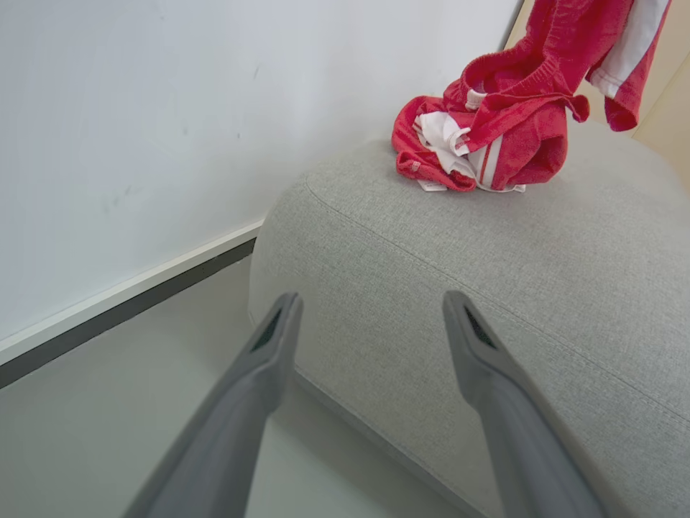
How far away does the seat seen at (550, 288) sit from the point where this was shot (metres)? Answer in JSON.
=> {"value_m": 0.295}
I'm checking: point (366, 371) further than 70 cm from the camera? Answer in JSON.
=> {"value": false}
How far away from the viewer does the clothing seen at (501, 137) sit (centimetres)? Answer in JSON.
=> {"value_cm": 33.5}
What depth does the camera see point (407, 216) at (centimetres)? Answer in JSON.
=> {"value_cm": 33.9}
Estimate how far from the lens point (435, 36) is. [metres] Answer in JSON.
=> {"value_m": 0.907}
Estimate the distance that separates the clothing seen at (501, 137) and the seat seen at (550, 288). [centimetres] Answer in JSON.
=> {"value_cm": 15.2}
